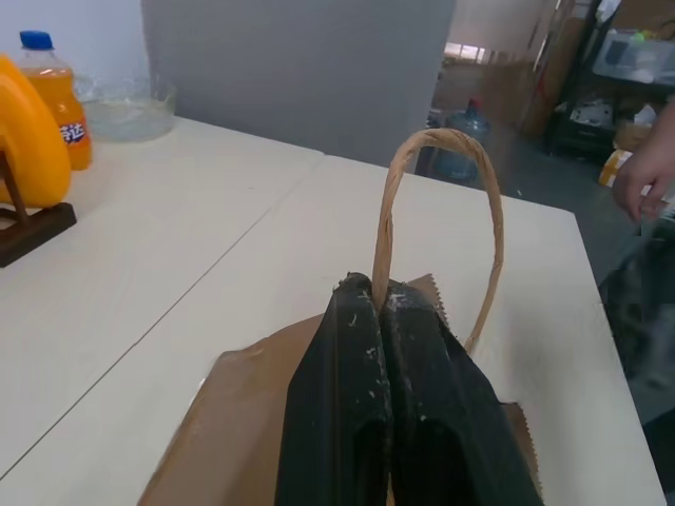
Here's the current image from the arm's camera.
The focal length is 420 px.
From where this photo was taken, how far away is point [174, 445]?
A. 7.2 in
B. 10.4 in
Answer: B
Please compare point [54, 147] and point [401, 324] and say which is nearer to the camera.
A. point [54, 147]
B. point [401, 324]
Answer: B
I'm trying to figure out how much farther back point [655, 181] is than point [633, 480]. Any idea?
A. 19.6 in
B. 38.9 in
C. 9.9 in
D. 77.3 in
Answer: C
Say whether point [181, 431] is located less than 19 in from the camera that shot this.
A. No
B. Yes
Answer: B
